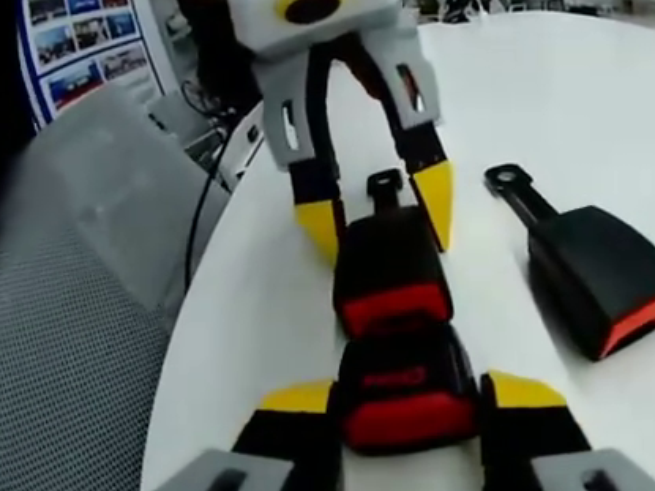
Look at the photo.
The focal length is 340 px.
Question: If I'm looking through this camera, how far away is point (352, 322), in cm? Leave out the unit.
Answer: 13.7

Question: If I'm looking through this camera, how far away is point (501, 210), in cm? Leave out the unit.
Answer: 18.4

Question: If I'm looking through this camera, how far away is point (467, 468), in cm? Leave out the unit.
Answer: 9.3

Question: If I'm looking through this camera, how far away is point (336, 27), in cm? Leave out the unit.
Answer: 13.1

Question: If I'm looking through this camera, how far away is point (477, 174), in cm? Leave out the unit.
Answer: 22.2

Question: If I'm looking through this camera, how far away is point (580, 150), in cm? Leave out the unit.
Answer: 19.8

